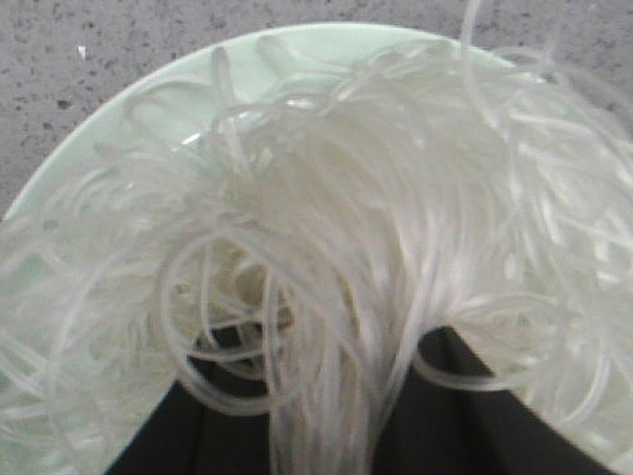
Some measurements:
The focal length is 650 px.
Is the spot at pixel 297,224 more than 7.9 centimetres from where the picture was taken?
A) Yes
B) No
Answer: A
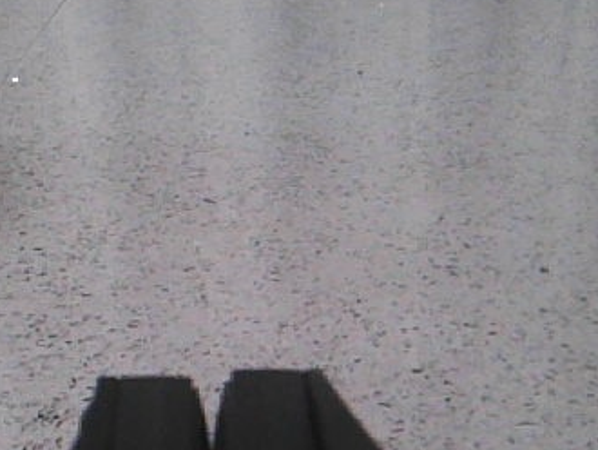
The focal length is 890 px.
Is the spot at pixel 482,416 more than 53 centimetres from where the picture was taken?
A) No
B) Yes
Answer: A
